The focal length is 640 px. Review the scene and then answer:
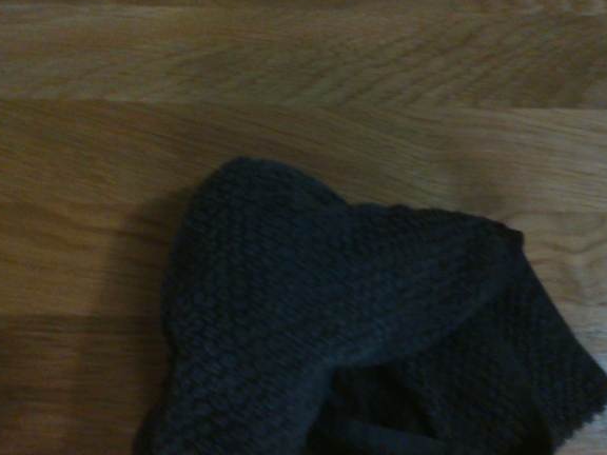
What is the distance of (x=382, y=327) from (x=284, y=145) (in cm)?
11.4

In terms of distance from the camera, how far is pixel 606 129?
11.49 inches

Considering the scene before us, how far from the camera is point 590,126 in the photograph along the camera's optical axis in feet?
0.959

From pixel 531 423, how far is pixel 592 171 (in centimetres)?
12.1

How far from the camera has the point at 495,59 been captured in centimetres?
30.3

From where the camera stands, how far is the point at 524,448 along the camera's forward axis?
0.229 m

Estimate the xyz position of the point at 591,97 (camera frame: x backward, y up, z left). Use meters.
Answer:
(-0.296, 0.061, -0.134)

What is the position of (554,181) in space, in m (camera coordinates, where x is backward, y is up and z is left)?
(-0.287, 0.021, -0.113)

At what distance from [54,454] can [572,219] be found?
0.239 meters

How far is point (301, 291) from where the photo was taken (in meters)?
0.205

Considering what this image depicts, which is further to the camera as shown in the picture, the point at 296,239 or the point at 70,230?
the point at 70,230

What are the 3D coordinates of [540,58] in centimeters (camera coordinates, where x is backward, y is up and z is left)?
(-30.2, 8.0, -11.2)

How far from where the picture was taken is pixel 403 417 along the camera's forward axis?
0.240 meters

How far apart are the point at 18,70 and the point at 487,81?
0.221 m

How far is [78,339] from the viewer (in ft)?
0.898

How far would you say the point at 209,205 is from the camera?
0.731 feet

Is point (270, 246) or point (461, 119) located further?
point (461, 119)

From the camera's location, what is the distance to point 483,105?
0.973 ft

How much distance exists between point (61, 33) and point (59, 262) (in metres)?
0.113

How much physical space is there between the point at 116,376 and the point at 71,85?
0.136 metres

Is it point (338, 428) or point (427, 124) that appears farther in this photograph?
point (427, 124)
